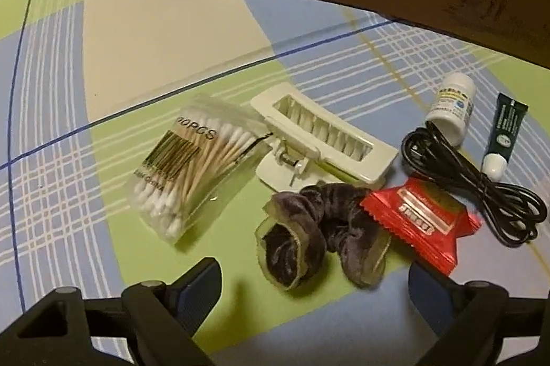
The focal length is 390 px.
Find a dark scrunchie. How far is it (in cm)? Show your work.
Pixel: (316, 220)
Endpoints: (259, 235), (388, 234)
Size in pixels = √((388 - 259)² + (235 - 234)²) = 129 px
Real size ≈ 5.7 cm
Distance = focal length · real size / size in pixels = 390 · 5.7 / 129 = 17.2 cm
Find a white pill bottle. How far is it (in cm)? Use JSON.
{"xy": [450, 111], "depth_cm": 22.7}
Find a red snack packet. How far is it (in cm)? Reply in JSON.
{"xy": [415, 211], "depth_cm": 17.7}
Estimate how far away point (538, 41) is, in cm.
27.2
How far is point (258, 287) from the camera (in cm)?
19.5
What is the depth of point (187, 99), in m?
0.26
